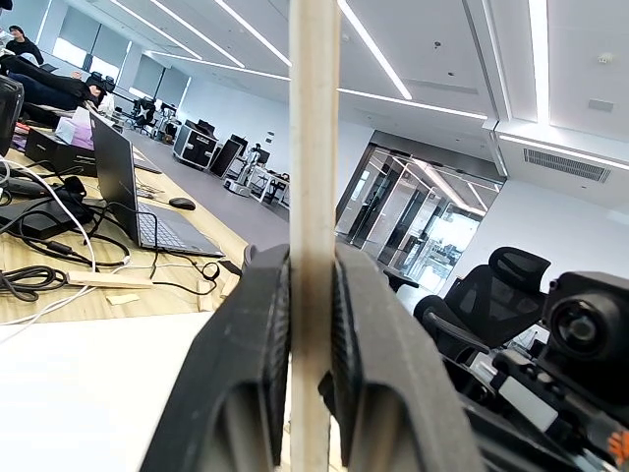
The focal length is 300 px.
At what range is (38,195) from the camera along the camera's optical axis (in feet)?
2.224

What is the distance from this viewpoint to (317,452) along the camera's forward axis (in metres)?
0.100

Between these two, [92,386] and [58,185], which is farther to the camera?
[58,185]

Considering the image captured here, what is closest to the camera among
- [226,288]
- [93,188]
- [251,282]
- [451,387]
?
[451,387]

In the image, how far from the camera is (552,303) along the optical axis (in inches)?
6.87

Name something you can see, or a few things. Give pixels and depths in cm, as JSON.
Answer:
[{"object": "thin wooden bar", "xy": [314, 138], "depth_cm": 7.4}]

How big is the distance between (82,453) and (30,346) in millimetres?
155

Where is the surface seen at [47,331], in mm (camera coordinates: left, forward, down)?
(332, 372, 112)

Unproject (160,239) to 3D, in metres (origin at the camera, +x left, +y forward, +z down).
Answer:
(0.395, 0.777, -0.010)

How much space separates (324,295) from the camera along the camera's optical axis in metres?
0.081

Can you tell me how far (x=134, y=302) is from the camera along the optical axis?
0.518 m

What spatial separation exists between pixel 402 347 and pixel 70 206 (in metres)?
0.860

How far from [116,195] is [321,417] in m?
0.808

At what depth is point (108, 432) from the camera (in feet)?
0.978

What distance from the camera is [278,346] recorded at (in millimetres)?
60

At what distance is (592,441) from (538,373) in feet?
0.120

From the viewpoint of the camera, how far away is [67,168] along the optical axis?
0.937 meters

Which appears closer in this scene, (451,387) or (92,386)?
(451,387)
